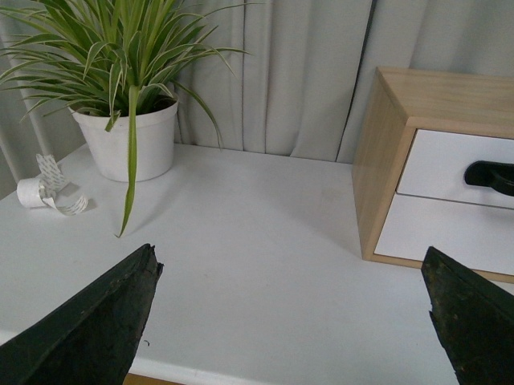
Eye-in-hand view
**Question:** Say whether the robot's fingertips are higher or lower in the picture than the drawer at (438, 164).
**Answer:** lower

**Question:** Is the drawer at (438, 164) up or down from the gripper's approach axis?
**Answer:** down

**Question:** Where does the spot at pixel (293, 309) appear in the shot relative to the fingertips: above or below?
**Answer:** below

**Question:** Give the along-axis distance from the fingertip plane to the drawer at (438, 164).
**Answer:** 24.3 centimeters

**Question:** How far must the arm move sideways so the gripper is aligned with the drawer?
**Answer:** 19.1 centimeters to the right

